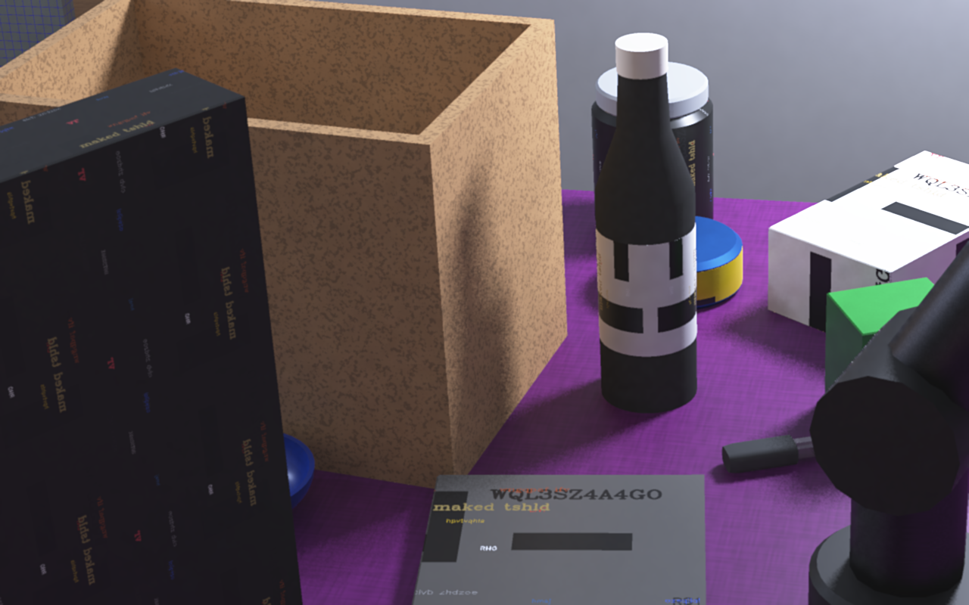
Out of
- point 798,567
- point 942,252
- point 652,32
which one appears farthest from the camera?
point 652,32

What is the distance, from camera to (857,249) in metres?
1.354

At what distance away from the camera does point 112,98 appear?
0.967 metres

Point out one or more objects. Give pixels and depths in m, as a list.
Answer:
- box (870, 237): 1.368 m

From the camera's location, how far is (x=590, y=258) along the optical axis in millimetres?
1503

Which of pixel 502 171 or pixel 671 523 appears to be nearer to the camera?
pixel 671 523

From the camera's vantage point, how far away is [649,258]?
125.7 cm

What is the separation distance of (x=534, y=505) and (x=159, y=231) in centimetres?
32.9

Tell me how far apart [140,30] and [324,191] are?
0.956 feet

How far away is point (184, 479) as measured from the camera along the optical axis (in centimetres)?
100.9

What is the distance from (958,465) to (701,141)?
531 millimetres

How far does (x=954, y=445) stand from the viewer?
0.993 meters

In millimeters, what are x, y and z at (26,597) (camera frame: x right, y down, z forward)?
(-209, 135, 968)

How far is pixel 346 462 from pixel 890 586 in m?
0.349

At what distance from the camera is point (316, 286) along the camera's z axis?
3.962 feet

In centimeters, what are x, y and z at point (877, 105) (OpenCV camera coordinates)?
(33.5, -16.8, 181.1)

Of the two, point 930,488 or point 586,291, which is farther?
point 586,291

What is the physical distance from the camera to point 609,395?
1.317 meters
